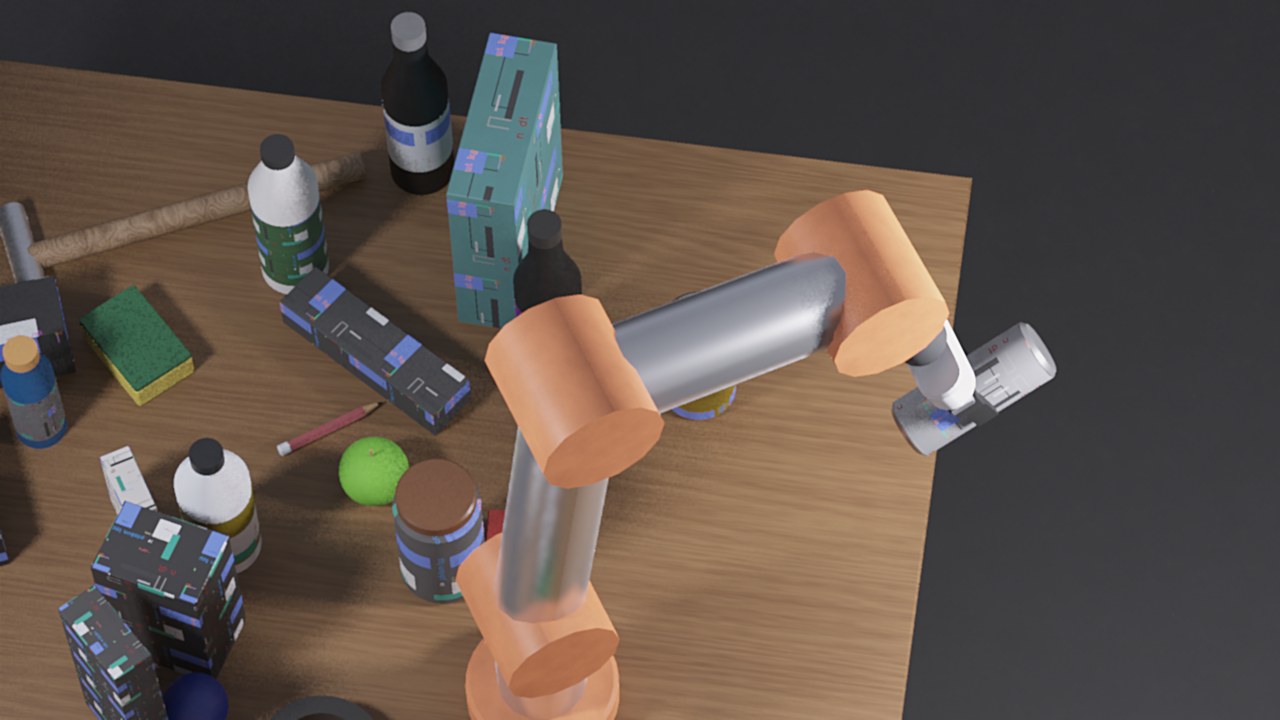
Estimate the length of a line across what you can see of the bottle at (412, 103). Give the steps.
Actual span ≈ 5.8 cm
Opposite edges: (383, 106), (448, 100)
Span in pixels = sqrt((448 - 383)^2 + (106 - 100)^2) = 65 px
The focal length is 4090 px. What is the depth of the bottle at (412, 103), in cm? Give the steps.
Distance from the camera = focal length * actual span / span in pixels = 4090 * 5.8 / 65 = 365.0 cm
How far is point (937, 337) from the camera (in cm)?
329.8
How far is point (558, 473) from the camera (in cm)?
307.9
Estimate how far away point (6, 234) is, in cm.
374.2
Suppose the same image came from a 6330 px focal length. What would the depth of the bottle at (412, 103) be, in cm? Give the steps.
Distance from the camera = focal length * actual span / span in pixels = 6330 * 5.8 / 65 = 564.8 cm
